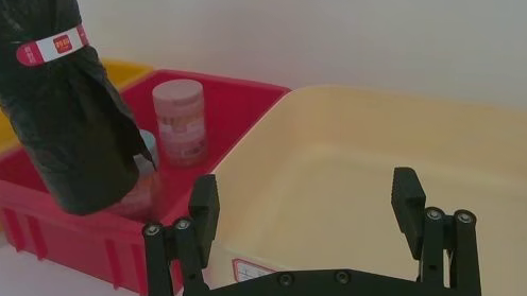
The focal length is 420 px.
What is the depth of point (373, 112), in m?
0.428
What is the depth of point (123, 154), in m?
0.222
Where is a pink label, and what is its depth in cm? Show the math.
Pixel: (30, 54)
Edges: (17, 59), (85, 36)
Size in the image = sqrt((85 - 17)**2 + (59 - 36)**2) = 72 px
Actual size ~ 2.9 cm
Depth = focal length * actual size / size in the image = 420 * 2.9 / 72 = 16.9 cm
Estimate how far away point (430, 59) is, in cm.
45.1
